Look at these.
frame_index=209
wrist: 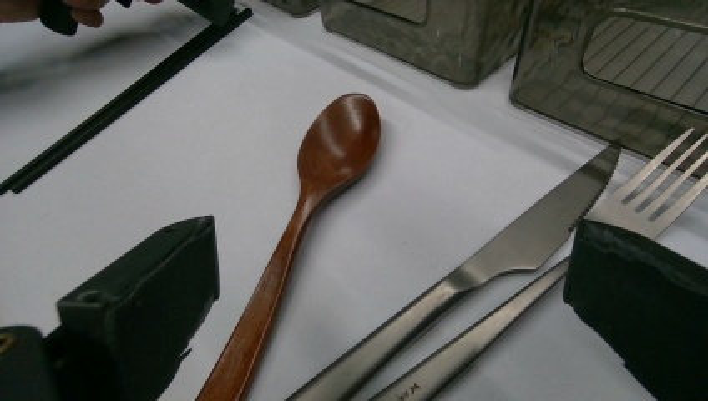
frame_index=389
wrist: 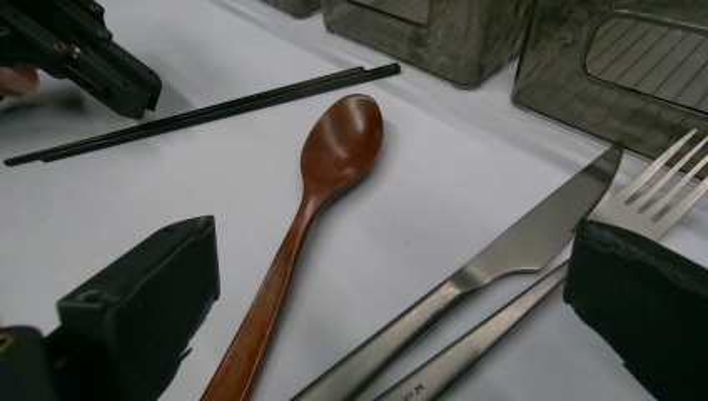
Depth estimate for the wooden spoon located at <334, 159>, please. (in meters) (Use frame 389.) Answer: 0.184 m.
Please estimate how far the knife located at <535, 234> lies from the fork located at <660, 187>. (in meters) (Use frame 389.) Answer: 0.064 m.
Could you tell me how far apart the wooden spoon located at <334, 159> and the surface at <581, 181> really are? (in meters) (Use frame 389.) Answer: 0.118 m.
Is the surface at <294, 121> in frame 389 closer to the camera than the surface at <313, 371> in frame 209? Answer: No.
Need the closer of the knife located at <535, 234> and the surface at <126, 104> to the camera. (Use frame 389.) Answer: The knife located at <535, 234>.
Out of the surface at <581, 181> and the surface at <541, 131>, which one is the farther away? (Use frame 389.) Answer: The surface at <541, 131>.
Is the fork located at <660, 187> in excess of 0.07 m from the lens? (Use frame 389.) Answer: Yes.
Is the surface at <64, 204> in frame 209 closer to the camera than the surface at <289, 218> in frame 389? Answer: No.
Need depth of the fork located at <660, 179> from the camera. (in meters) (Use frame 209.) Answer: 0.162 m.
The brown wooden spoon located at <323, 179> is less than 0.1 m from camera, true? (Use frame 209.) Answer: No.
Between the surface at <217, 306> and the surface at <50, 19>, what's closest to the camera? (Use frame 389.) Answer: The surface at <217, 306>.
